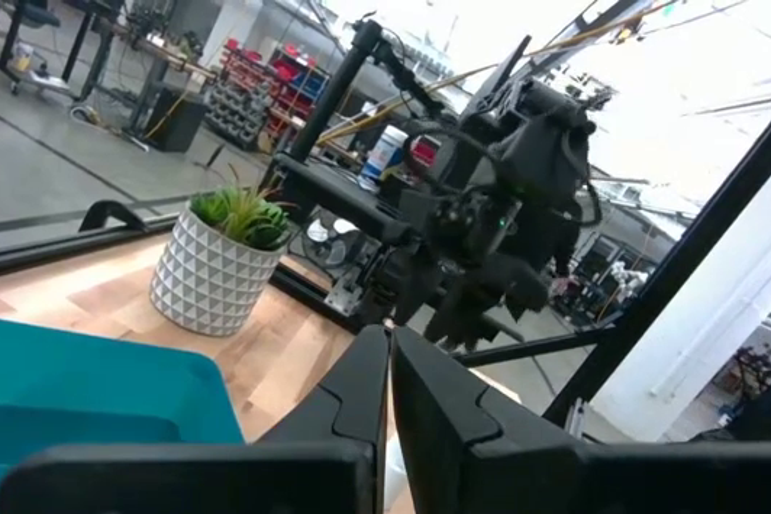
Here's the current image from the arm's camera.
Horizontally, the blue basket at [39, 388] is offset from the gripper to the left.
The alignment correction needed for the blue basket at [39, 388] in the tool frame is 25.6 cm to the left and 16.4 cm down.
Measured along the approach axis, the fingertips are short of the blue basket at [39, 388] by 21.7 cm.
